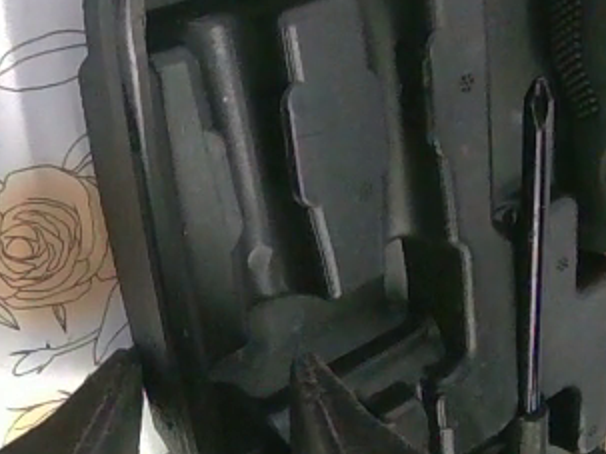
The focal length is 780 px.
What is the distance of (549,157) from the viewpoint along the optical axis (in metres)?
0.164

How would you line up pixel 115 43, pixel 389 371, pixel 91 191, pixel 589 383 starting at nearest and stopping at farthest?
1. pixel 115 43
2. pixel 91 191
3. pixel 389 371
4. pixel 589 383

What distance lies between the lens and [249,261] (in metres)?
0.134

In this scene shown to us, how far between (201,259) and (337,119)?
0.032 metres

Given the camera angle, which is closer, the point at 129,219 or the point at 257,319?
the point at 129,219

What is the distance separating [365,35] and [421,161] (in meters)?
0.027

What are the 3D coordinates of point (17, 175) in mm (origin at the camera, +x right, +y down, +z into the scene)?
(-47, -9, 126)

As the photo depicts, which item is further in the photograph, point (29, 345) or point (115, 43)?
point (29, 345)

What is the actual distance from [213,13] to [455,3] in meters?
0.044

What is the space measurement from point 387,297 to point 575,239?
0.158 feet

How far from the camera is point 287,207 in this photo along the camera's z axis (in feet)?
0.441

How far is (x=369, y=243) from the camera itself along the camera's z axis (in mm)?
143

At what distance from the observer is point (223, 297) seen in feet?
0.437

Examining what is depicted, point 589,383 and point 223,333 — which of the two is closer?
point 223,333

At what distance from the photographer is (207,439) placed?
0.129 metres

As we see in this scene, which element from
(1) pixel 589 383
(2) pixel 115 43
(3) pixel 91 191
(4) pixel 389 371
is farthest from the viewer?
(1) pixel 589 383

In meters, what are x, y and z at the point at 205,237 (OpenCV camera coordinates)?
(-0.016, 0.002, 0.126)

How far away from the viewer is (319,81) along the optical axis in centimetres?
12.6

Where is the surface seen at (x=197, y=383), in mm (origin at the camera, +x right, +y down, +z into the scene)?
(-18, 26, 128)

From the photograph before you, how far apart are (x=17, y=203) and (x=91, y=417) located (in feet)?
0.140

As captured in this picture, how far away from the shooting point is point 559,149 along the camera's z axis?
171 mm

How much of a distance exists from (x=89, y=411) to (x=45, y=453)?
16 mm

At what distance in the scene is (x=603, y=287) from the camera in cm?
19.0
